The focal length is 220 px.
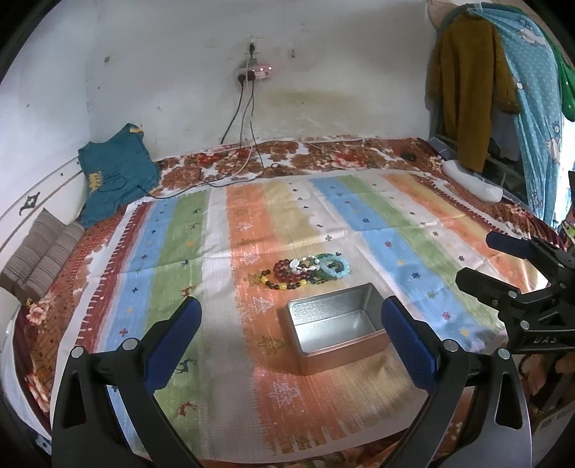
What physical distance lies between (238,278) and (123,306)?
0.260 metres

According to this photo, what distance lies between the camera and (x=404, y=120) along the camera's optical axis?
112.7 centimetres

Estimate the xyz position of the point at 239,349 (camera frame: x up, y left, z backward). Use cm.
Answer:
(-16.5, 7.7, -29.1)

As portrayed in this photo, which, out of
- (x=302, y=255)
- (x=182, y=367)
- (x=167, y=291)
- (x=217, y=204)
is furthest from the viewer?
(x=217, y=204)

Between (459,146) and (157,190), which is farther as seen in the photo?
(459,146)

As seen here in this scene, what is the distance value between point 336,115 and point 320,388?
1.213m

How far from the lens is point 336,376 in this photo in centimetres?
26.0

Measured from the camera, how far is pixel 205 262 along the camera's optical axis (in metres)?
0.452

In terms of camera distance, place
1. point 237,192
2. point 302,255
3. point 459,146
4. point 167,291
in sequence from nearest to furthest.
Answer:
point 167,291, point 302,255, point 237,192, point 459,146

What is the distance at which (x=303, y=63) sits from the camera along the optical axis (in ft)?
2.818

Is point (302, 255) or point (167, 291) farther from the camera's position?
point (302, 255)

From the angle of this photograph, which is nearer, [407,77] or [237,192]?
[237,192]

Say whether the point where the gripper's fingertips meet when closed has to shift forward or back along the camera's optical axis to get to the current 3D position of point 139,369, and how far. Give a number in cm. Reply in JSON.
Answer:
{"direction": "back", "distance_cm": 7.7}

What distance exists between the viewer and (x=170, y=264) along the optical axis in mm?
443

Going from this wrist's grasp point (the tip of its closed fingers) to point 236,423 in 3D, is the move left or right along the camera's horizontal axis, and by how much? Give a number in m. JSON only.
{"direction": "left", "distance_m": 0.067}

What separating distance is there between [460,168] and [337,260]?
3.291 feet

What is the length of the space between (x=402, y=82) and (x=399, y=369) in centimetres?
143.9

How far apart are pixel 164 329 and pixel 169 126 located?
3.873 ft

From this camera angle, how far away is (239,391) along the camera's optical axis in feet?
0.770

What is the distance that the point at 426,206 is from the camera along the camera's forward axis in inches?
27.07

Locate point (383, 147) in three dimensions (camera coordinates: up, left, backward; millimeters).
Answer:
(518, -529, -1116)

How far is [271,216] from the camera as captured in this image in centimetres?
61.5

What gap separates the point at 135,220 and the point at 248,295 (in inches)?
20.45

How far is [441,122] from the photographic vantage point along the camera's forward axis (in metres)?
1.069

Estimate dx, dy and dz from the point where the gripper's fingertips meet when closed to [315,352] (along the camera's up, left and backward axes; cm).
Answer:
(-10.1, -2.9, -10.6)

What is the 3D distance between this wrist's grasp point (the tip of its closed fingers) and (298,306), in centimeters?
19.3

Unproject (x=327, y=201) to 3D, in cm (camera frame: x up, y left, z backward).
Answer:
(11.6, -11.6, -69.0)
